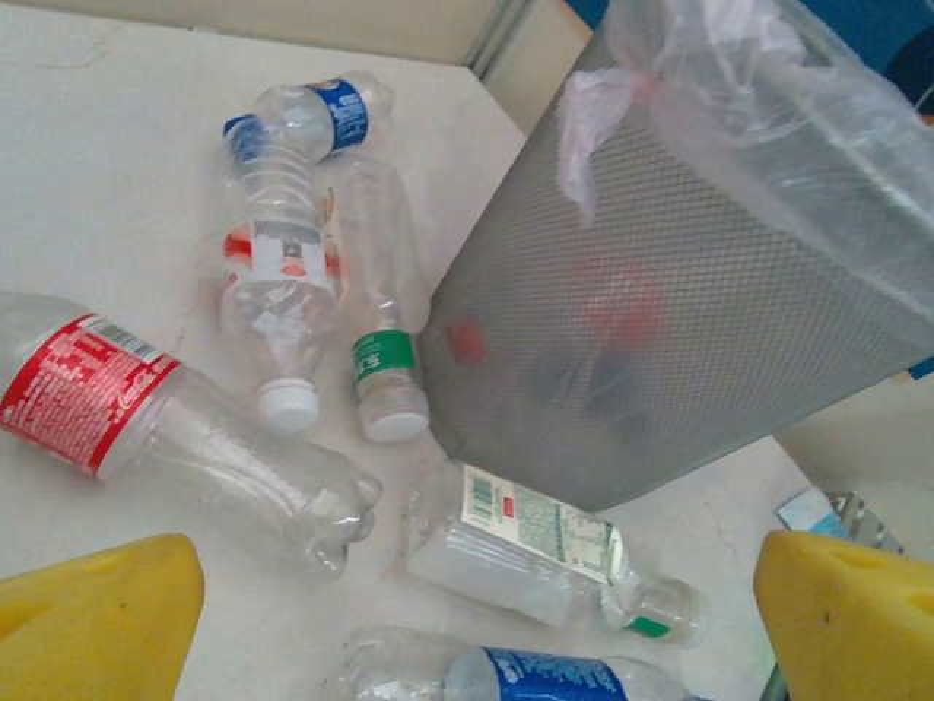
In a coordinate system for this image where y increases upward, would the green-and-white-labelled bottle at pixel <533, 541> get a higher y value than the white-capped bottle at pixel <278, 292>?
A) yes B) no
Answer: B
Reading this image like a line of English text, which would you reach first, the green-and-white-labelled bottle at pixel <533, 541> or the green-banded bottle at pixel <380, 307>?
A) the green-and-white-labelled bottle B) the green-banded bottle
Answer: B
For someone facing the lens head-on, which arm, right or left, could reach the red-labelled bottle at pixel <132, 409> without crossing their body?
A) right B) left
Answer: A
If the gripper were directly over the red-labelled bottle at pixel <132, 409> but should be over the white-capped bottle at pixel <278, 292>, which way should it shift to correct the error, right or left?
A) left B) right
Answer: B
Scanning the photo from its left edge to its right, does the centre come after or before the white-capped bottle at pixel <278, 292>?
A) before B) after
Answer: B
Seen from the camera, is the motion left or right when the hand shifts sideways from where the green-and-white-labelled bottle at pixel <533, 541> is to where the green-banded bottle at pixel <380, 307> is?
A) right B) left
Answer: B
